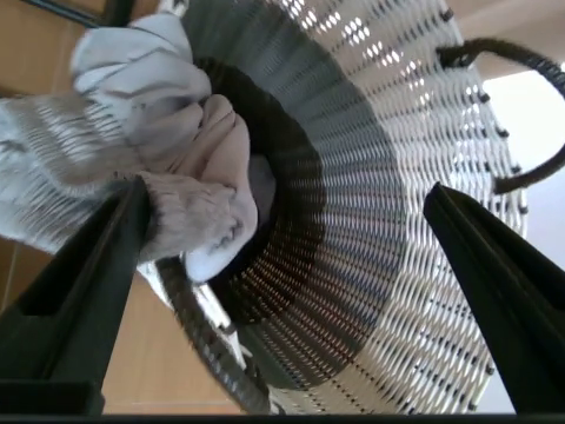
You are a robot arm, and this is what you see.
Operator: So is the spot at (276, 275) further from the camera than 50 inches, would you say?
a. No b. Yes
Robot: a. No
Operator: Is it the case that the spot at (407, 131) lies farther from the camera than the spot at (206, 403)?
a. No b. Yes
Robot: a. No
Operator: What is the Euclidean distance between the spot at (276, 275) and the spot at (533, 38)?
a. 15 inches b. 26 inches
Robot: b. 26 inches
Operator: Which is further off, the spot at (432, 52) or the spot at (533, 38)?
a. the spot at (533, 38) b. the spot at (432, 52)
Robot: a. the spot at (533, 38)
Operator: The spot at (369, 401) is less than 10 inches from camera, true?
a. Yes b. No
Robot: b. No
